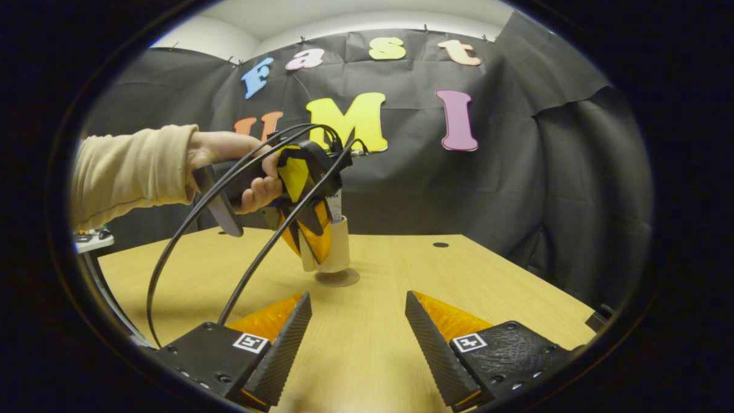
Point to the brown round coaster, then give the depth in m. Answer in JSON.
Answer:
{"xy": [336, 278], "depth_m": 0.381}

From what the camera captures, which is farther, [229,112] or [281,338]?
[229,112]

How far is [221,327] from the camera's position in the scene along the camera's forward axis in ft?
0.21

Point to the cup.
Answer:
[339, 247]

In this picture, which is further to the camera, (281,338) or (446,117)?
(446,117)

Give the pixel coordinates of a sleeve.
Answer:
(132, 168)

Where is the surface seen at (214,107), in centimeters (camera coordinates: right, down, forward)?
(-101.6, -77.0, 82.4)

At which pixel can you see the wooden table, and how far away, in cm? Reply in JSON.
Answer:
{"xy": [395, 350], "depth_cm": 17.3}

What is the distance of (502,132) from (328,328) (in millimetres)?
928

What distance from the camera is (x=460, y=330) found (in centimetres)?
8.1

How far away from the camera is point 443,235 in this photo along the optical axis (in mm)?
732

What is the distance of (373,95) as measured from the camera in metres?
0.72

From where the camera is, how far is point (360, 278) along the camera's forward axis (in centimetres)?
38.7

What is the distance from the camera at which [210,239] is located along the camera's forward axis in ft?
1.86

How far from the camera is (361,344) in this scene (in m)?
0.19

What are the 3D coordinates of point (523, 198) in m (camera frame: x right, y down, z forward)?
(0.661, -0.043, 0.620)

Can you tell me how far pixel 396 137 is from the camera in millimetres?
711

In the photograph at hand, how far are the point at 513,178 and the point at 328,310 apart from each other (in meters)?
0.82

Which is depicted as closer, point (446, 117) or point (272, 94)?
point (446, 117)

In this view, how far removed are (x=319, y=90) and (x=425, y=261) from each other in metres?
0.94

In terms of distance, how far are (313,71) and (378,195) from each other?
84.5cm
